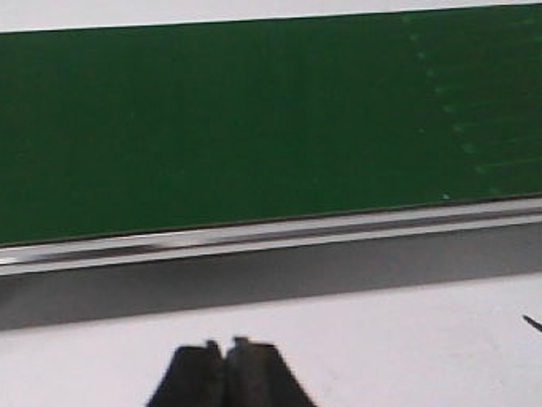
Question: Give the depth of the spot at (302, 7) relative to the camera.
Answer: About 57.9 cm

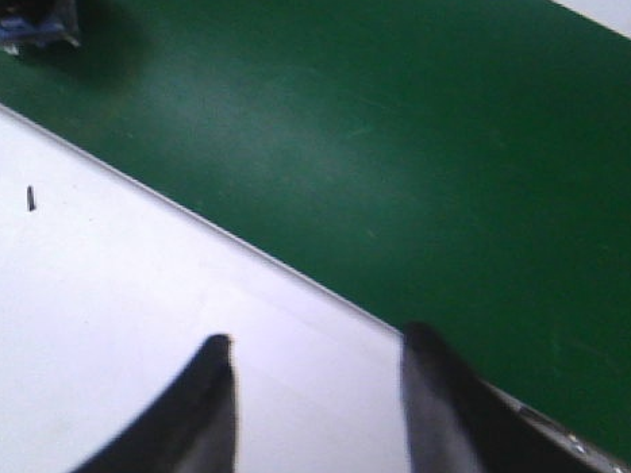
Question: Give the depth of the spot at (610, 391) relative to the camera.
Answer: About 25.6 cm

